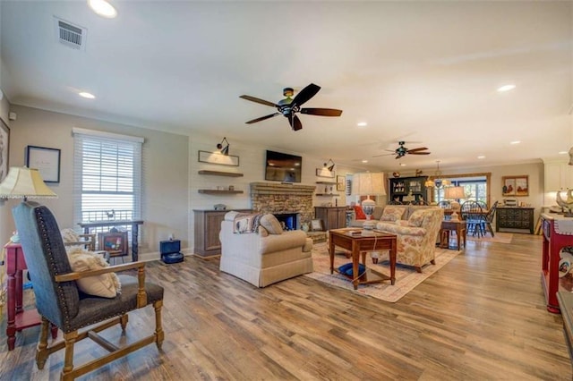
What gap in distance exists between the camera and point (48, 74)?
9.26ft

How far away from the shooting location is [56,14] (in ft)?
6.30

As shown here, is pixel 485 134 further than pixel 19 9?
Yes

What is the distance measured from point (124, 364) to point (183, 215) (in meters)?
3.55

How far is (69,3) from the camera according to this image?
1.80 meters

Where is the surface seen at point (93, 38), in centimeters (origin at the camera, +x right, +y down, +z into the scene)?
(-164, -130, 216)

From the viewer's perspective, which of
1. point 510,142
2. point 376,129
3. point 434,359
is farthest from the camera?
point 510,142

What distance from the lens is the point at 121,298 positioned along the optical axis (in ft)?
5.80

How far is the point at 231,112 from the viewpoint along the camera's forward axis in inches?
159

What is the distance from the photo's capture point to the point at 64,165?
387 centimetres

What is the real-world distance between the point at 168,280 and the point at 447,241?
6.06 meters

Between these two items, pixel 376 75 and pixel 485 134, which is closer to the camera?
pixel 376 75

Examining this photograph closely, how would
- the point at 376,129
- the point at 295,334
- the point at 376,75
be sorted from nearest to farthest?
1. the point at 295,334
2. the point at 376,75
3. the point at 376,129

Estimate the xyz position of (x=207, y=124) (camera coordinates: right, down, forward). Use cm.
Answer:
(-148, -123, 474)

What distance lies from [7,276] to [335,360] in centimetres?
264

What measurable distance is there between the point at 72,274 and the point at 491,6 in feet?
10.7

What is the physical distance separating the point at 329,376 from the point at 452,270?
342 cm

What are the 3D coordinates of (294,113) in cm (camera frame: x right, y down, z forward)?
(10, -99, 324)

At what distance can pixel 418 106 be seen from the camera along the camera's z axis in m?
3.73

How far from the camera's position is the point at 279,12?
1.85m

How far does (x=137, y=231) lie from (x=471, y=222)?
29.7 feet

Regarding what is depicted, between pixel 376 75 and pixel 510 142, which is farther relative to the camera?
pixel 510 142

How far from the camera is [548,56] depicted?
7.88 ft
